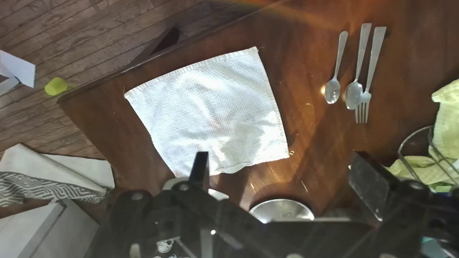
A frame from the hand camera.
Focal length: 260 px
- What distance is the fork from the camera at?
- 44.8 centimeters or so.
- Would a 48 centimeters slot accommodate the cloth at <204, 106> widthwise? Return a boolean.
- true
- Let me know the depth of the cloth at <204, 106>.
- Approximately 55.1 centimeters.
